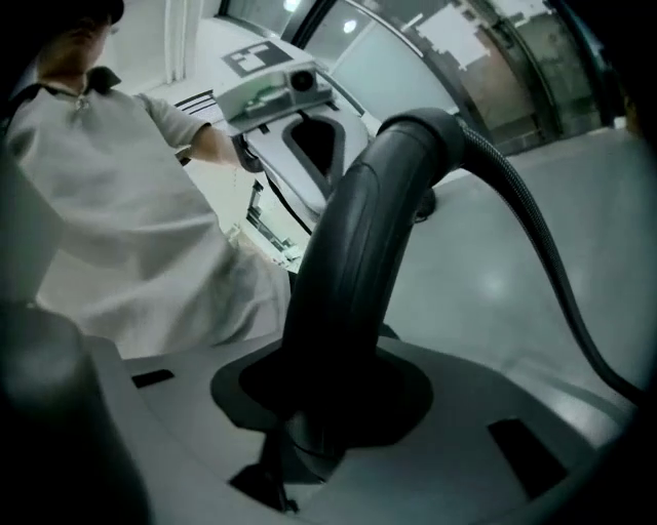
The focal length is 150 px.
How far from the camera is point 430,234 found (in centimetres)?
118.5

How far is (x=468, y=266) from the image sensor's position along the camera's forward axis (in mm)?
747

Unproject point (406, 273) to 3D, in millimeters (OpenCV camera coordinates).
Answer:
(633, 131, 1117)

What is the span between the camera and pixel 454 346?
536mm

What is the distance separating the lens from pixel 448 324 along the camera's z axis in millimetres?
631

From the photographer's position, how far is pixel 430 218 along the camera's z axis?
1.317 metres

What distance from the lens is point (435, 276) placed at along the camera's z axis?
89.6 cm

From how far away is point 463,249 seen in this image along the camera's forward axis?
841 mm

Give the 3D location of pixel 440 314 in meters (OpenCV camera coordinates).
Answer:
(0.633, 0.315, 0.698)

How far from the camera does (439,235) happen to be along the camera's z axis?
1.091 meters

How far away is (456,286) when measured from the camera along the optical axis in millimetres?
735
